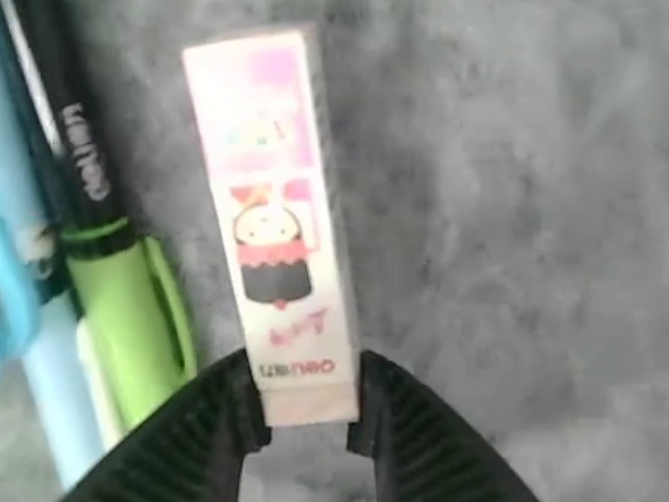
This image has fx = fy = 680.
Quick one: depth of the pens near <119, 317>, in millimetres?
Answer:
117 mm
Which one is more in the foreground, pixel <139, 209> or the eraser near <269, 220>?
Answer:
the eraser near <269, 220>
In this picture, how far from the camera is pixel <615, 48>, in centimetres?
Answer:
10.9 cm
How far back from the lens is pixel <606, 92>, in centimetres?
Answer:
11.2 cm
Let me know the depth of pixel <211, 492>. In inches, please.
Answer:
3.6 in
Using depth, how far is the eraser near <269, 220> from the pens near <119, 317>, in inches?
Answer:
1.4 in
